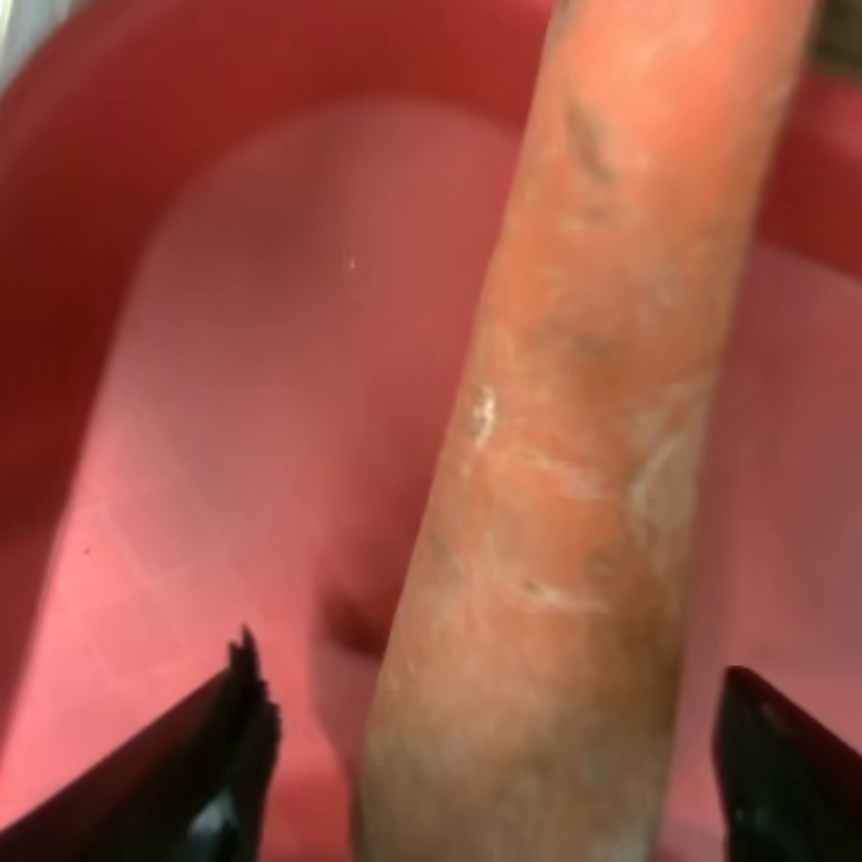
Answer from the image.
The left-right offset of the carrot at (527, 690) with respect to the end effector is 0.4 cm right.
The distance from the camera to the carrot at (527, 690) is 7.6 cm.
From the hand camera's perspective, the carrot at (527, 690) is offset from the gripper centerline by 1.6 cm up.
